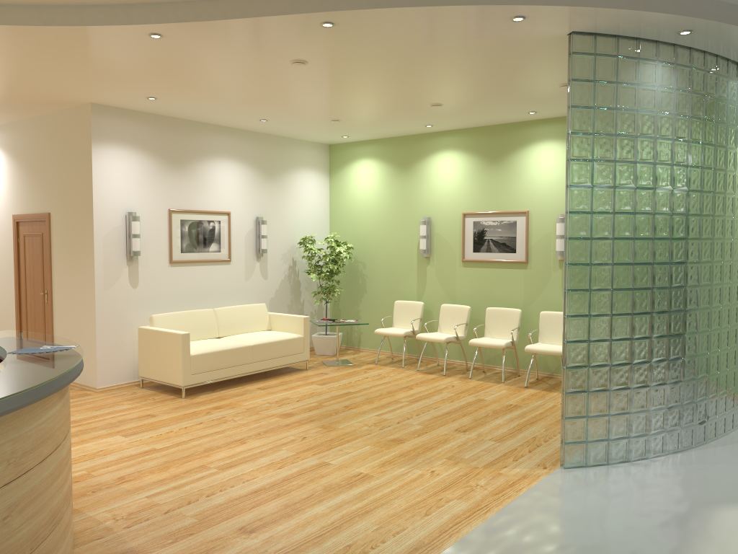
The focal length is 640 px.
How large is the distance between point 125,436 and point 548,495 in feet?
12.2

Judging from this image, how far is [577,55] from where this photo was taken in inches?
190

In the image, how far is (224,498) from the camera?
14.6ft

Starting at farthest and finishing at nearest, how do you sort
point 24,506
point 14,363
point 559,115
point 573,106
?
point 559,115 > point 573,106 > point 14,363 > point 24,506

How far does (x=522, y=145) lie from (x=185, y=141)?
174 inches

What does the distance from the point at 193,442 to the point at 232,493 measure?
4.16 feet

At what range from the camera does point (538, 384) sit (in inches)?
313

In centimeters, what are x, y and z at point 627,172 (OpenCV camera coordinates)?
(202, -82, 500)

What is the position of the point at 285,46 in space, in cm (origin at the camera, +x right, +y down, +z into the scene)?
(-67, -186, 518)

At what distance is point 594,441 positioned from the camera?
505 centimetres

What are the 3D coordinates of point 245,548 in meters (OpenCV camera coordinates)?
(-0.72, 1.58, 3.71)

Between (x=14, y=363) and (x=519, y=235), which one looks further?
(x=519, y=235)

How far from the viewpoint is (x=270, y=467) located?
5041 mm

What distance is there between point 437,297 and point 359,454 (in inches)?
170

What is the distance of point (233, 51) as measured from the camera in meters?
5.32

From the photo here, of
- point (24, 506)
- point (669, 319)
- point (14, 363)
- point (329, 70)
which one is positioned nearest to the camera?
point (24, 506)

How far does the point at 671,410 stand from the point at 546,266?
10.7 ft

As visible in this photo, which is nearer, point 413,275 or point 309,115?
point 309,115

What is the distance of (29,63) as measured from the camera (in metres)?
5.70

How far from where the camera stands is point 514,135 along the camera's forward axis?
8.51m

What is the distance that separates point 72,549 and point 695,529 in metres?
3.72

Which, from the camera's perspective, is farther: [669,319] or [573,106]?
[669,319]

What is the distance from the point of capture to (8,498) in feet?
9.14
